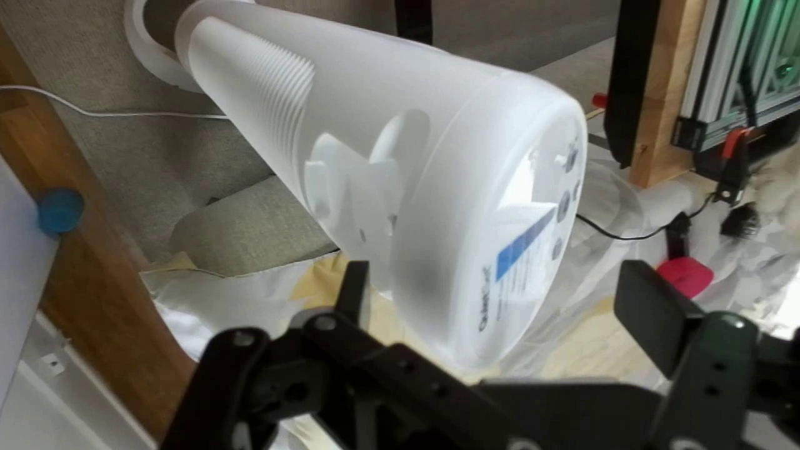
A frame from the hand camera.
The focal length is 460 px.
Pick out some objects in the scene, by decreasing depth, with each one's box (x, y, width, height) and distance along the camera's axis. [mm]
wooden board: [0, 29, 194, 411], 1027 mm
blue round object: [38, 188, 46, 46], 891 mm
wooden board: [629, 0, 77, 188], 573 mm
red clamp: [722, 127, 30, 34], 552 mm

